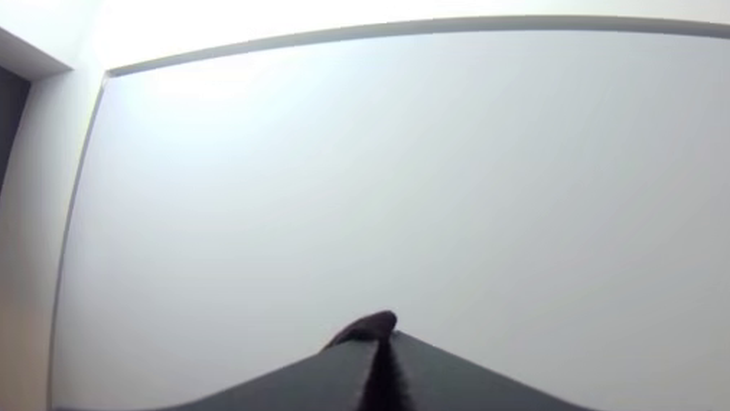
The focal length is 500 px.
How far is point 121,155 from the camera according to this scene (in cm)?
122.4

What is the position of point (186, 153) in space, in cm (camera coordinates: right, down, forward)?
(-42.5, -12.4, 112.6)

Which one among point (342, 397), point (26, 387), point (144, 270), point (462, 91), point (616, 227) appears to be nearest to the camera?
point (342, 397)

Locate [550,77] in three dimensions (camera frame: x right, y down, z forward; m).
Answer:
(0.335, -0.236, 0.838)

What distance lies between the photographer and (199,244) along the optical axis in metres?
1.046

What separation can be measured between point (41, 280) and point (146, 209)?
0.516 meters

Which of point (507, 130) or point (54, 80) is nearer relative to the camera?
point (507, 130)

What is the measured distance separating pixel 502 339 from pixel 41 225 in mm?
1371

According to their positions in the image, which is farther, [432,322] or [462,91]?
[462,91]

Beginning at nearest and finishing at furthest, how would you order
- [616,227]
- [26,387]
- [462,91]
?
1. [616,227]
2. [462,91]
3. [26,387]

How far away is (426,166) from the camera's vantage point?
89.0 cm

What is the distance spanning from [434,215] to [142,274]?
2.340ft

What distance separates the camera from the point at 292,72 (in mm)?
1063

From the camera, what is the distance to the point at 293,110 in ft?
3.387

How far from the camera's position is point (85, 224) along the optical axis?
48.25 inches

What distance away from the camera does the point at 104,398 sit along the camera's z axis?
1065mm

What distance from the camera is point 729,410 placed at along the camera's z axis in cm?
59.0

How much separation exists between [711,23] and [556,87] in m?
0.359

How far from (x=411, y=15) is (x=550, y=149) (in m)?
0.412

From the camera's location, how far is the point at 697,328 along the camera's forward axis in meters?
0.647

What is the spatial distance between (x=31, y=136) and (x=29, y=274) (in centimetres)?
51.4

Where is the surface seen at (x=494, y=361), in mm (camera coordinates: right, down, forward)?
(210, 255, 764)

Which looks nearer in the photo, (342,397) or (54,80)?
(342,397)
